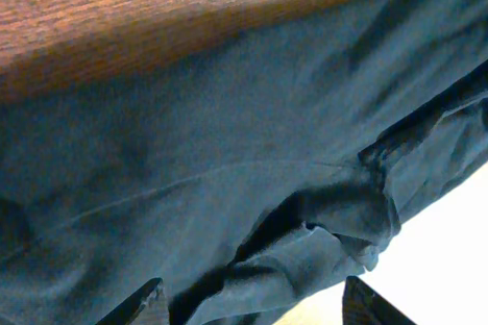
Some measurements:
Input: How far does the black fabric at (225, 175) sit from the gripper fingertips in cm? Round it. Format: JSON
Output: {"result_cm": 6}
